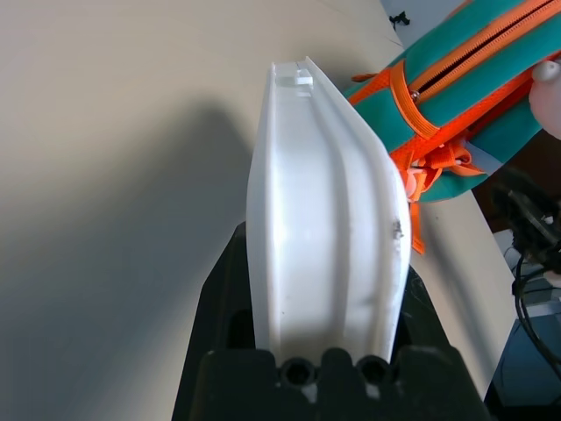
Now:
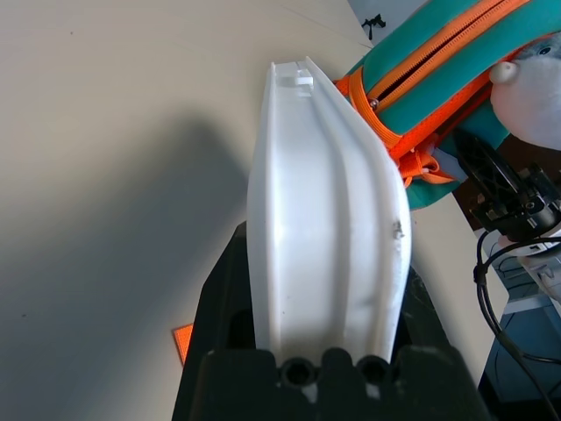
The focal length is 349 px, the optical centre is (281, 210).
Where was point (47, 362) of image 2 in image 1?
[106, 321]
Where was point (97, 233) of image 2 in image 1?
[148, 206]
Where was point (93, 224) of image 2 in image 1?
[144, 197]
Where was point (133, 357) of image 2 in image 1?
[179, 324]
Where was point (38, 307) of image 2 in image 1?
[97, 270]
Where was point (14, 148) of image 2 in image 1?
[77, 122]
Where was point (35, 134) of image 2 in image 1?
[94, 110]
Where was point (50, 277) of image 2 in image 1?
[107, 244]
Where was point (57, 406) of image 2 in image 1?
[115, 361]
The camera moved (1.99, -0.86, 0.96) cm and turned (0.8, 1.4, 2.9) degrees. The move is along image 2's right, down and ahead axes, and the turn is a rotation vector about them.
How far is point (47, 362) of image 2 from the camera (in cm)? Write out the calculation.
In image 1: (106, 321)
Lens distortion: small
Without the rotation = (106, 321) rotated by (-0.8, -1.4, -2.9) degrees = (100, 337)
Disparity in x = 100 - 47 = 53 px
Pixels from centre = 100 - 281 = -181 px
Depth = (focal length × move right - pixels from centre × move ahead) / disparity = (349 × 1.99 - (-181) × 0.96) / 53 = (694.51 - (-173.76)) / 53 = 868.27 / 53 = 16.4 cm
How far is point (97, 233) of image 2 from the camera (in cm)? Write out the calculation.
In image 1: (148, 206)
Lens distortion: small
Without the rotation = (148, 206) rotated by (-0.8, -1.4, -2.9) degrees = (138, 218)
Disparity in x = 138 - 97 = 41 px
Pixels from centre = 138 - 281 = -143 px
Depth = (focal length × move right - pixels from centre × move ahead) / disparity = (349 × 1.99 - (-143) × 0.96) / 41 = (694.51 - (-137.28)) / 41 = 831.79 / 41 = 20.3 cm
